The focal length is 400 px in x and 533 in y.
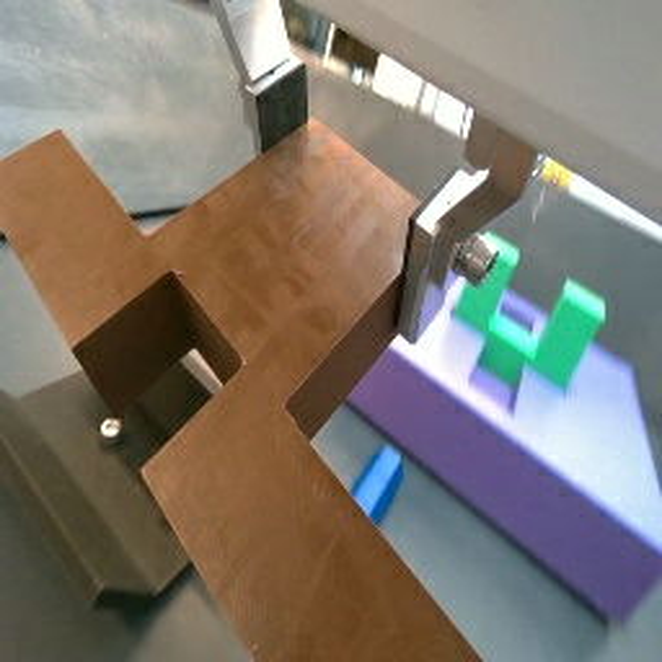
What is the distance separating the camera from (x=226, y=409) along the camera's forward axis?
100 mm

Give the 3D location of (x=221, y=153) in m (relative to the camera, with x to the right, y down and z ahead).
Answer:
(-0.132, -0.171, 0.518)

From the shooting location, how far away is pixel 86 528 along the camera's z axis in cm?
16.7

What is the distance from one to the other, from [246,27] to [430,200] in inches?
3.06

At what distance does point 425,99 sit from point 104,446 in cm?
56.2

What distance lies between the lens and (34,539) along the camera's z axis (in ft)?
0.594

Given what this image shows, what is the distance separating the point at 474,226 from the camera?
0.107 metres

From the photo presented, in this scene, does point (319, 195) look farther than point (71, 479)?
No

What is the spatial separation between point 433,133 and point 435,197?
0.479 meters

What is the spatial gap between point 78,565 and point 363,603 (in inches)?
4.61

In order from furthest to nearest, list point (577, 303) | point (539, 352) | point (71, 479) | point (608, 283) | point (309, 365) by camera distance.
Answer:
point (608, 283) > point (539, 352) > point (577, 303) > point (71, 479) > point (309, 365)

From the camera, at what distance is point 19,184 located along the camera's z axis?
13.3 centimetres

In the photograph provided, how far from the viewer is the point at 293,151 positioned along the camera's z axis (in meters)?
0.150

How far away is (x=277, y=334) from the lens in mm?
111

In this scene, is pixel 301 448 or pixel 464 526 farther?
pixel 464 526

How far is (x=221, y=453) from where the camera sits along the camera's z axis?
94 millimetres

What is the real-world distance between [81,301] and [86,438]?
0.425ft

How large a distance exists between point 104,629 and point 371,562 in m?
0.143

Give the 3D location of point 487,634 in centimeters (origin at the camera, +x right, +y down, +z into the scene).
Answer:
(9.1, 12.6, 22.1)

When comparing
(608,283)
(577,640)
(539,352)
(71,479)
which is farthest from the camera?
(608,283)

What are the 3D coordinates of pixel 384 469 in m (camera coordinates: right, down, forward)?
(0.038, 0.065, 0.252)

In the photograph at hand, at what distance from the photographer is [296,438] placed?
97 millimetres

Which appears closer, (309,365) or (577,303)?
(309,365)
